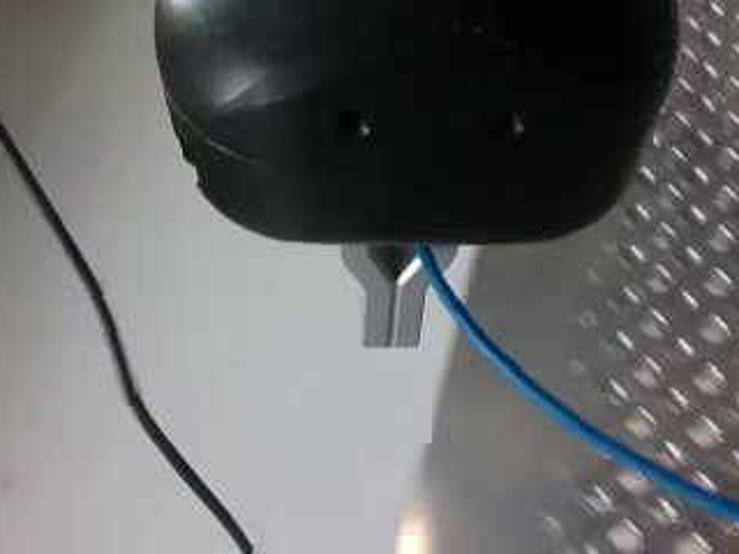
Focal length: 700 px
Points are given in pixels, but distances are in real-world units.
The vector from the spot at [84, 421] to the spot at [511, 275] has a length of 21.4 centimeters.
The distance from the camera to the spot at [310, 356] comes out to 31.0 centimeters.
When the spot at [654, 430] and the spot at [84, 421] are compared by camera distance, the farther is the spot at [84, 421].
